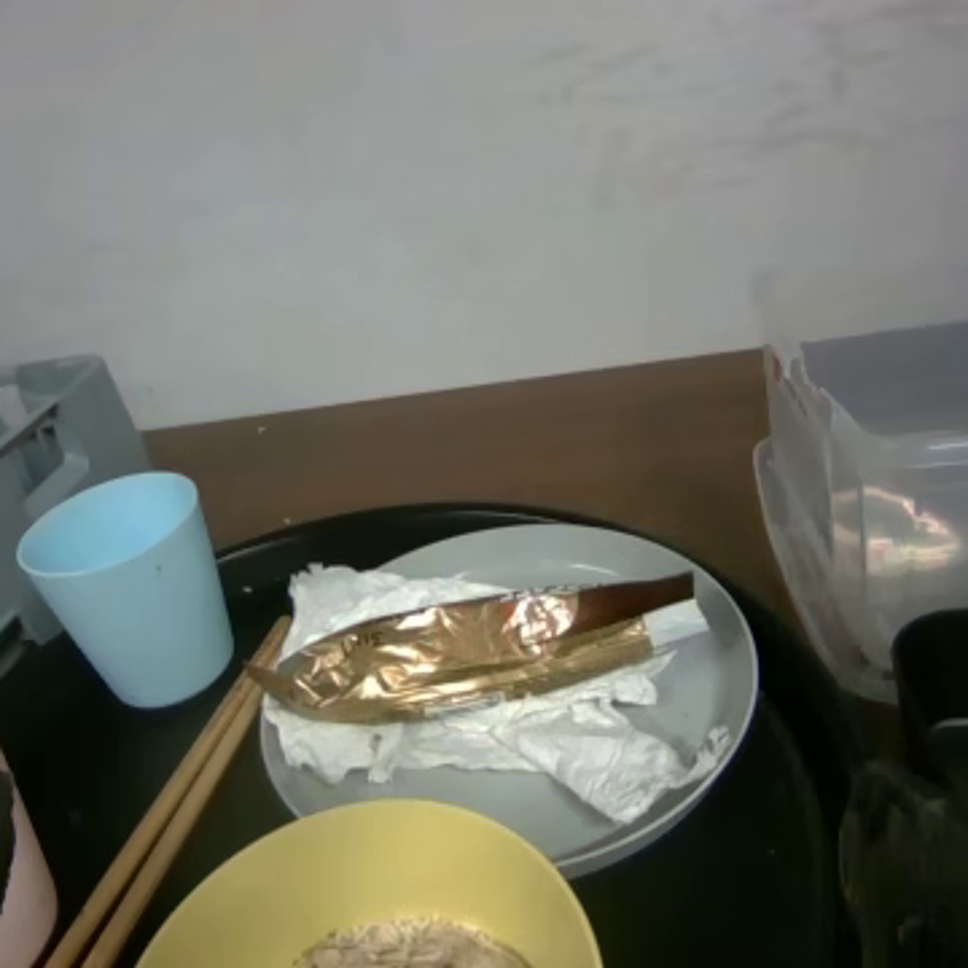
To grab the yellow bowl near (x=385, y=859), do I steer left or right? Tell me briefly. Pretty sure it's left.
how far forward along the gripper's axis is the yellow bowl relative to the finger tips
(Unit: mm) Tell me briefly. About 107 mm along the axis.
